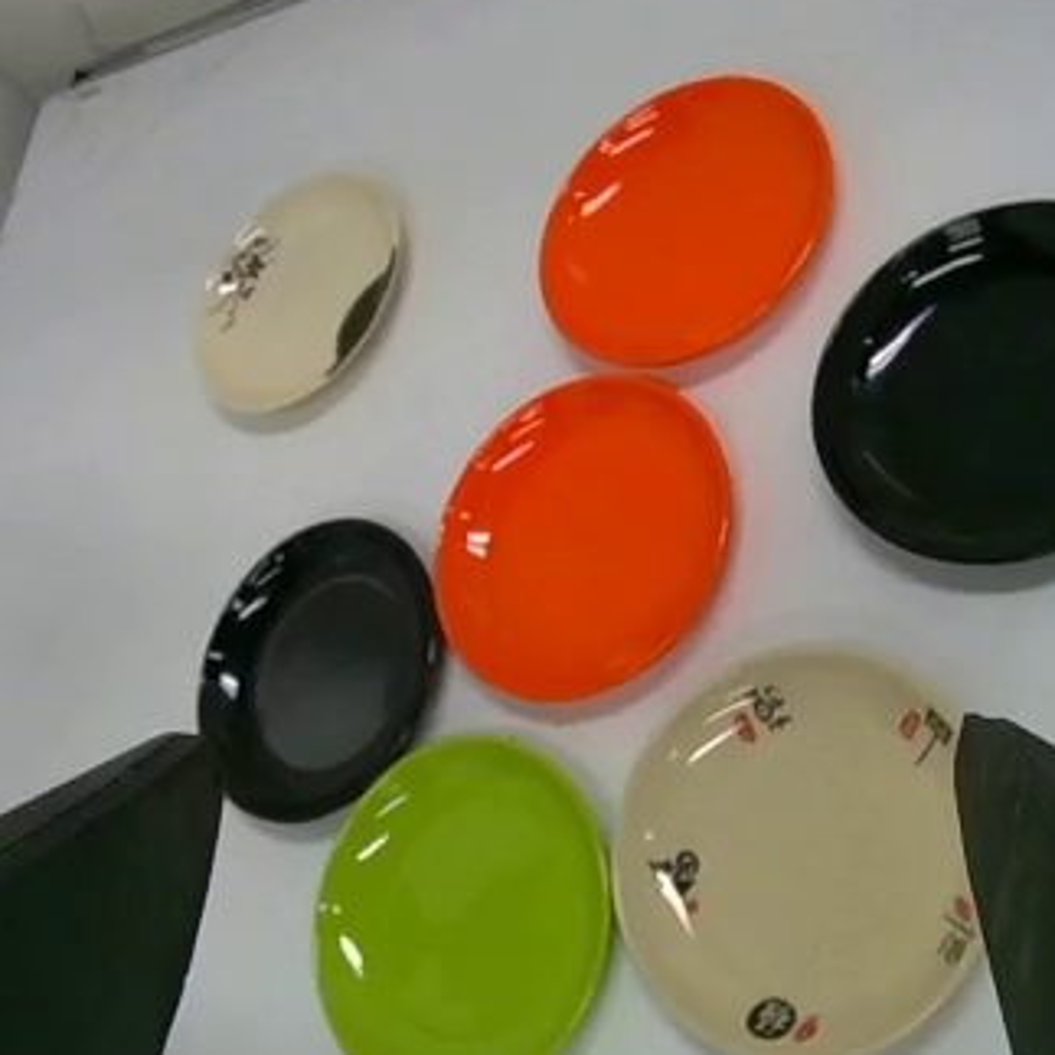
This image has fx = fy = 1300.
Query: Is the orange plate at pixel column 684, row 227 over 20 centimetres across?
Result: no
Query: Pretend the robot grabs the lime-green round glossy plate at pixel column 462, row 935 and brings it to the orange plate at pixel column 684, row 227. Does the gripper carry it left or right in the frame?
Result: right
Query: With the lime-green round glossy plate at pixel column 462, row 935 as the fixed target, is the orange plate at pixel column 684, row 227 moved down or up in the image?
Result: down
